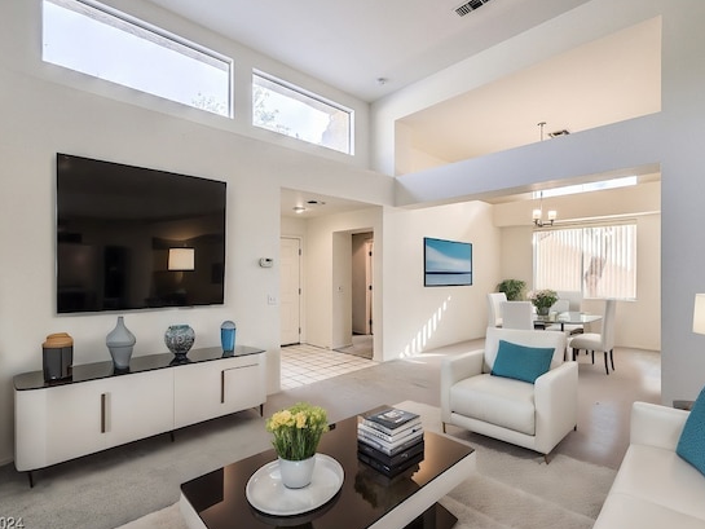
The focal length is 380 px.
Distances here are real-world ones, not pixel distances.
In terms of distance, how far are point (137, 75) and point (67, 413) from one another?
10.3 ft

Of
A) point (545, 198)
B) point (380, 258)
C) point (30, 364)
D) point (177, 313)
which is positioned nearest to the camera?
point (30, 364)

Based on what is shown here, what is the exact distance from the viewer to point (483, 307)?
8.15 meters

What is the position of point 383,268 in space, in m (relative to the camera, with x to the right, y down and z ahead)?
(0.48, 0.06, 5.78)

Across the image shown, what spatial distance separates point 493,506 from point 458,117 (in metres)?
5.19

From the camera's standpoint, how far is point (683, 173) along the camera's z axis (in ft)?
10.9

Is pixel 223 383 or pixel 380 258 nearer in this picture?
pixel 223 383

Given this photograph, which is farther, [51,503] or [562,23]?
[562,23]

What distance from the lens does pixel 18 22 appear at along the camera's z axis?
10.4ft

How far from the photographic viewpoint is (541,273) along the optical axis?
7953 millimetres

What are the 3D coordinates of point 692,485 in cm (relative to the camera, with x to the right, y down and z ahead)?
(147, 95, 158)

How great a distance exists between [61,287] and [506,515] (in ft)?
11.3

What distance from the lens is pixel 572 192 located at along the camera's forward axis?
6.44m

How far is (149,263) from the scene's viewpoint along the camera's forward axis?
135 inches

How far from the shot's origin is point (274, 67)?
4899 millimetres

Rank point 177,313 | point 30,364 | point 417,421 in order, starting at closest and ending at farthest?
1. point 417,421
2. point 30,364
3. point 177,313

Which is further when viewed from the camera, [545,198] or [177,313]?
[545,198]

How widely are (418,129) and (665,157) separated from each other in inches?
141

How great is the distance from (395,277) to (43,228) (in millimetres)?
4302

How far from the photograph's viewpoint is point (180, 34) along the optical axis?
13.6 ft

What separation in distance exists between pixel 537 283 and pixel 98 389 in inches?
309

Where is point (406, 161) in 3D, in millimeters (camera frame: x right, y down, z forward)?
(888, -1674, 6081)

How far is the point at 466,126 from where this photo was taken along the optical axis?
609cm
